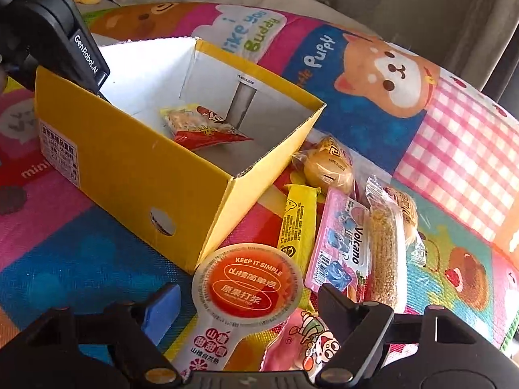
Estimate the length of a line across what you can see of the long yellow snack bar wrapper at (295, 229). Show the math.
True size: about 2.6 cm
Edges: (281, 227), (315, 233)
Apparent size = sqrt((315 - 281)^2 + (233 - 227)^2) = 35 px
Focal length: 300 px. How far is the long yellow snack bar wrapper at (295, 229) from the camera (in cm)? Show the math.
Depth = focal length * true size / apparent size = 300 * 2.6 / 35 = 22.3 cm
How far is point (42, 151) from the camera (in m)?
0.188
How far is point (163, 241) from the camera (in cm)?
17.1
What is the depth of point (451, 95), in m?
0.335
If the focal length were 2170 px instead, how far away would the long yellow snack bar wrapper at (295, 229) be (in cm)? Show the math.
Depth = focal length * true size / apparent size = 2170 * 2.6 / 35 = 161.2 cm
